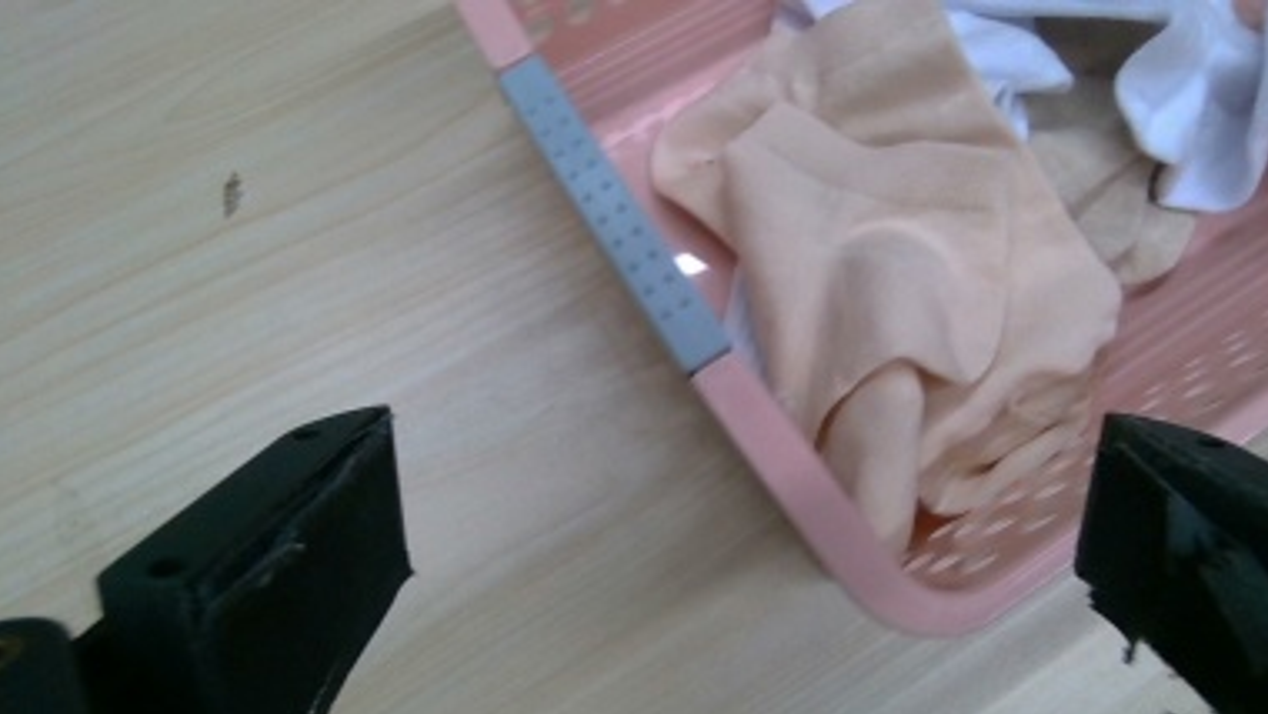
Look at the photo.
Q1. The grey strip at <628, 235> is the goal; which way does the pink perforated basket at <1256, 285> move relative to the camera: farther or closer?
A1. Closer

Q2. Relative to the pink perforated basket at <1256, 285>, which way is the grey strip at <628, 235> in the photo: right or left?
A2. Left

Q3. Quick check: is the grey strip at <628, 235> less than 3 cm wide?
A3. Yes

